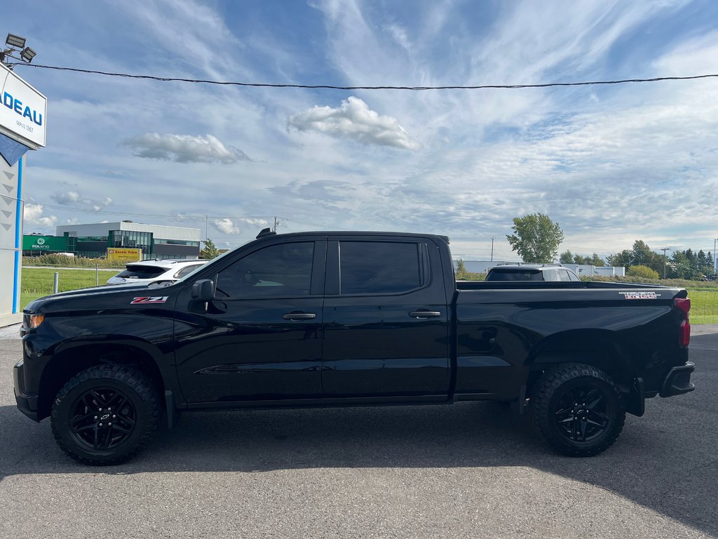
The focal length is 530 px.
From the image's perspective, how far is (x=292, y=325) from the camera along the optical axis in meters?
4.39

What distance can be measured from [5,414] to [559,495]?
5422 millimetres

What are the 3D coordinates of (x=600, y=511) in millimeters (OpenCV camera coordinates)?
(1607, 1607, 3537)

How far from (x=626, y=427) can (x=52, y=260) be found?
67.9 m

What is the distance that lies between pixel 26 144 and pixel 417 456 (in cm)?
1423

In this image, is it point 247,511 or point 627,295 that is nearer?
point 247,511

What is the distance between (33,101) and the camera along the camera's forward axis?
14.3 m

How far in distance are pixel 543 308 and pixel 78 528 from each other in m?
3.80

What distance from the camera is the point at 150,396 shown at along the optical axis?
4305mm

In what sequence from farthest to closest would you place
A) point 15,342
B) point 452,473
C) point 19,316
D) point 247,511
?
point 19,316 → point 15,342 → point 452,473 → point 247,511

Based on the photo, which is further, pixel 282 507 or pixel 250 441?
pixel 250 441

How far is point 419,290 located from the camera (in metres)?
4.59

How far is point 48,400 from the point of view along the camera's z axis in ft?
14.5

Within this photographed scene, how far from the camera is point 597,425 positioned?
181 inches

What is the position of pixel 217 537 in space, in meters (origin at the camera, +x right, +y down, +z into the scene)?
(-0.84, 1.59, 3.16)

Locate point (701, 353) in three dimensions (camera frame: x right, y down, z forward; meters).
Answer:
(6.94, 1.70, 10.77)

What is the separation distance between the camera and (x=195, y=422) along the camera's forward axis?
548 cm

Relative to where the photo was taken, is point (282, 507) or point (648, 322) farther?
point (648, 322)

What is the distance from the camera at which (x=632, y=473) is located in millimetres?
4199

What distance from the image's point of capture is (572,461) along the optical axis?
14.8 ft

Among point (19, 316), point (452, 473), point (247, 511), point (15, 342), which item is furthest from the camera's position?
point (19, 316)

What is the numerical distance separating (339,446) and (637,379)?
2.71 meters

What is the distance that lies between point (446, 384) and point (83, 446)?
3003 millimetres
